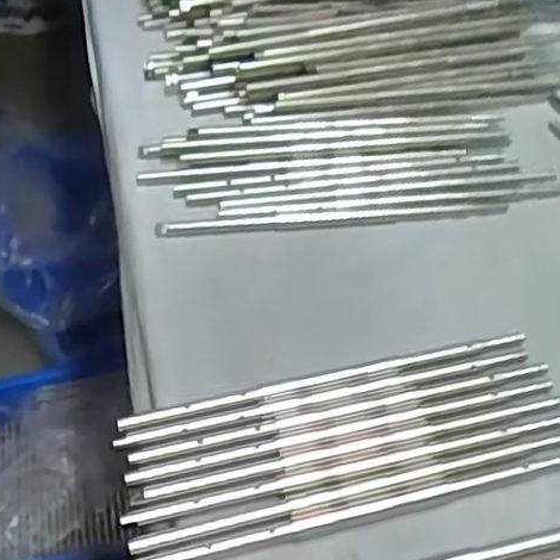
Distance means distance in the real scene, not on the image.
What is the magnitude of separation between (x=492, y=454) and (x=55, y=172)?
3.354 ft

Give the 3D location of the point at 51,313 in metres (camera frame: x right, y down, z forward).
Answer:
(-0.338, 0.050, 1.142)

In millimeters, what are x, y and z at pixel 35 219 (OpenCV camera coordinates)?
(-407, -100, 1278)

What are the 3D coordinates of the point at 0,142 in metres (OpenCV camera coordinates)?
(-0.457, -0.225, 1.251)

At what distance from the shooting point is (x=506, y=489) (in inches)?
14.51

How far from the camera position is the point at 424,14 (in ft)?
1.832

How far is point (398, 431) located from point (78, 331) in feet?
2.753

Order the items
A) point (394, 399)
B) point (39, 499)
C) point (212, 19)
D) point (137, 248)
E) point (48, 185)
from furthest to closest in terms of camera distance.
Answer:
point (48, 185), point (39, 499), point (212, 19), point (137, 248), point (394, 399)

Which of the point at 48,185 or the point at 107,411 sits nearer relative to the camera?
the point at 107,411

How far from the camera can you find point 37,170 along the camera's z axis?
1263 millimetres

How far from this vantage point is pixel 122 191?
0.503m

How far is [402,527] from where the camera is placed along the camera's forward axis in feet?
1.168

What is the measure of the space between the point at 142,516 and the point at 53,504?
0.724 meters

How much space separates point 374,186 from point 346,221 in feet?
0.101

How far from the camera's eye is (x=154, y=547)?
0.346 meters

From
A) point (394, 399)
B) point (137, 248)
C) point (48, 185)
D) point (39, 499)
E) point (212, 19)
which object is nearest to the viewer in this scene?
point (394, 399)

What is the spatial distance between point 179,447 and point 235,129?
9.10 inches

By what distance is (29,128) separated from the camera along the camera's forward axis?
125.4 centimetres

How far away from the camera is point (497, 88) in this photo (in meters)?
0.540

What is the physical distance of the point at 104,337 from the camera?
3.769 ft

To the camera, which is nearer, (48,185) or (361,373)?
(361,373)

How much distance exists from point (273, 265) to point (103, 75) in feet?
0.764

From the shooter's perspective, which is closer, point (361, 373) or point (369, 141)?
point (361, 373)
